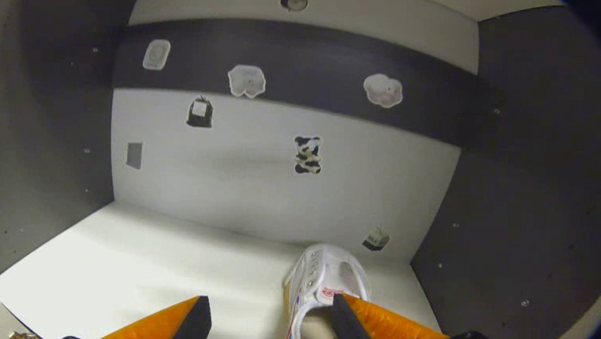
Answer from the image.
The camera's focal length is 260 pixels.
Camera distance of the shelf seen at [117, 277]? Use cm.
19.5 centimetres
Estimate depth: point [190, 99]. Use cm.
29.2 centimetres
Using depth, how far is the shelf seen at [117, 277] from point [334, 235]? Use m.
0.285 metres
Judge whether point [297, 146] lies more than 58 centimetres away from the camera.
no
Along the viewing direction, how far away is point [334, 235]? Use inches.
13.3 inches
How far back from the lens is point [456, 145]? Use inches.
11.5 inches
